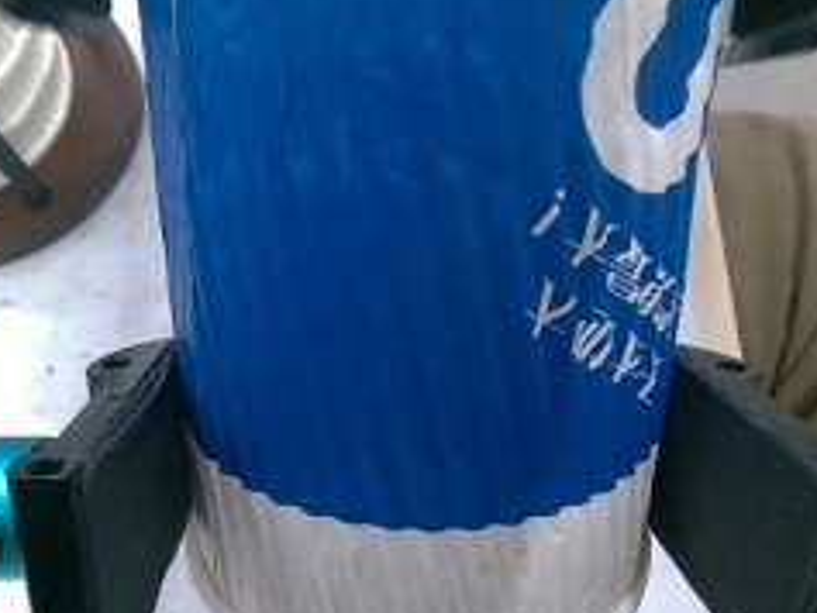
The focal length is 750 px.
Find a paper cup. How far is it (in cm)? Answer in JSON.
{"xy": [425, 129], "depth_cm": 6.3}
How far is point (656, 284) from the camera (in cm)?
7.5
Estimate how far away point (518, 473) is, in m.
0.078
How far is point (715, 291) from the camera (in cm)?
20.5
